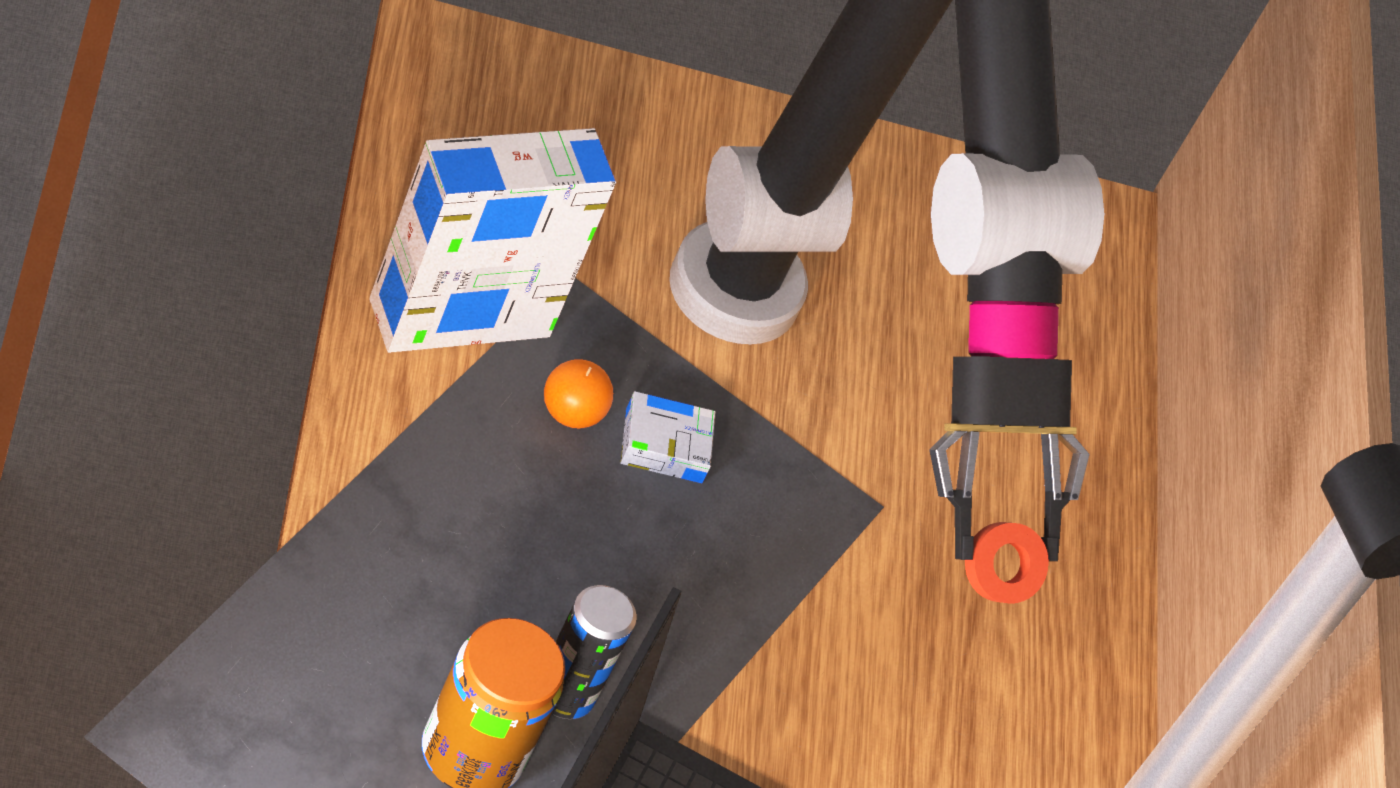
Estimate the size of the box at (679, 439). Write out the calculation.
Actual span ≈ 8.1 cm
Edge pixels: (624, 426), (711, 447)
Span in pixels = √((711 − 624)² + (447 − 426)²) = 89 px
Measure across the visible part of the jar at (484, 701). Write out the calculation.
Actual span ≈ 8.7 cm
Edge pixels: (445, 684), (543, 728)
Span in pixels = √((543 − 445)² + (728 − 684)²) = 107 px
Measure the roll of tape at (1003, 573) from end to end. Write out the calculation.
Actual span ≈ 6.4 cm
Edge pixels: (994, 601), (1020, 524)
Span in pixels = √((1020 − 994)² + (601 − 524)²) = 81 px
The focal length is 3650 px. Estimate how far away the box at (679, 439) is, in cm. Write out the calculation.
Depth = focal length × actual span / span in pixels = 3650 × 8.1 / 89 = 332.2 cm
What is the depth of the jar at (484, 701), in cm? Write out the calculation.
Depth = focal length × actual span / span in pixels = 3650 × 8.7 / 107 = 296.8 cm
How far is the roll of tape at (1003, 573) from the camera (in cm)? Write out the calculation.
Depth = focal length × actual span / span in pixels = 3650 × 6.4 / 81 = 288.4 cm
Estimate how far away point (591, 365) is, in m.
3.252
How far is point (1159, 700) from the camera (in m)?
3.280
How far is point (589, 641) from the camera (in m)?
2.992
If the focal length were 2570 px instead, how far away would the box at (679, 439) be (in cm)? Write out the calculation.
Depth = focal length × actual span / span in pixels = 2570 × 8.1 / 89 = 233.9 cm
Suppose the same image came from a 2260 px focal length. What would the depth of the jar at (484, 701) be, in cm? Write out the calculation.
Depth = focal length × actual span / span in pixels = 2260 × 8.7 / 107 = 183.8 cm
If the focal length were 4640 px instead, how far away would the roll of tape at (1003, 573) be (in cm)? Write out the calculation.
Depth = focal length × actual span / span in pixels = 4640 × 6.4 / 81 = 366.6 cm
